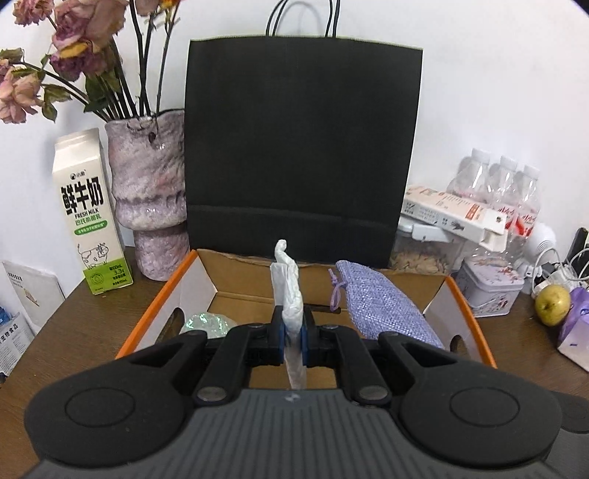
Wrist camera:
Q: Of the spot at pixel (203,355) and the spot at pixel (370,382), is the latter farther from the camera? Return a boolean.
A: False
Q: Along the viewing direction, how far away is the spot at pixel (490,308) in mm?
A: 325
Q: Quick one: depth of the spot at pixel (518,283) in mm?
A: 310
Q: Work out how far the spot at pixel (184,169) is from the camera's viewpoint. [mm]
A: 320
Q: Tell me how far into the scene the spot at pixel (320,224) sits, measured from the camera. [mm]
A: 312
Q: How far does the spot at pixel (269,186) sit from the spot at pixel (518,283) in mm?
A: 389
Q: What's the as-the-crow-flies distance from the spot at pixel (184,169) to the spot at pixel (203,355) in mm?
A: 290
